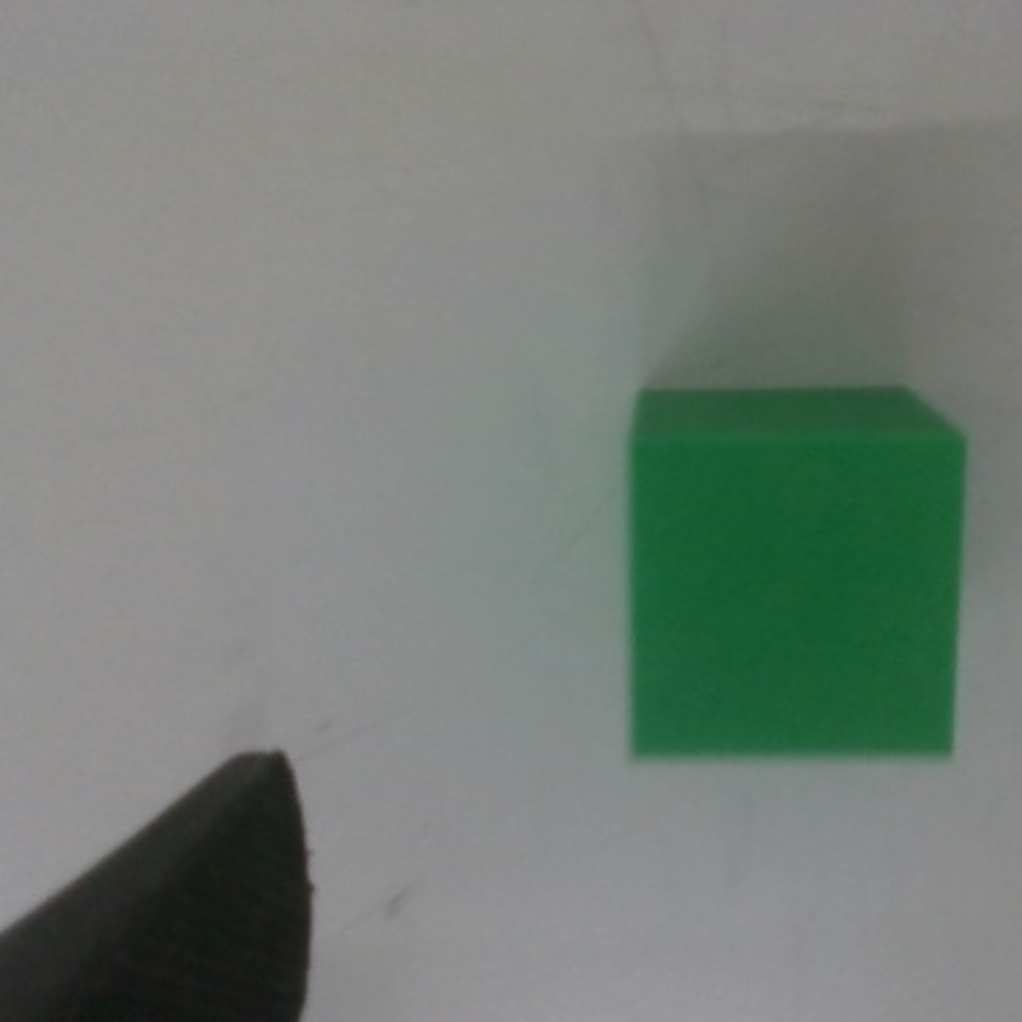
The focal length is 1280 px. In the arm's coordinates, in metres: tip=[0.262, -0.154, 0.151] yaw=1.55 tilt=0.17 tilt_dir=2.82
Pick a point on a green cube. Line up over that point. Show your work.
Green cube: pixel (793, 574)
Going straight down, the gripper lands at: (672, 629)
Offset right in the image ≈ 0.017 m
Offset up in the image ≈ 0.007 m
Image right, in the arm's axes = (cos(yaw), sin(yaw)) = (cos(1.55), sin(1.55)) = (0.021, 1.000)
Image up, in the arm's axes = (-sin(yaw), cos(yaw)) = (-1.000, 0.021)
Move = offset right × image right + offset up × image up = 0.017 × (0.021, 1.000) + 0.007 × (-1.000, 0.021) = (-0.007, 0.017) m
Goal = tip + move = (0.262, -0.154) + (-0.007, 0.017) = (0.255, -0.137) m
Distance to move = √((-0.007)² + 0.017²) = 0.018 m
Already lined up (within 0.02 m)? 0.018 < 0.02, so yes
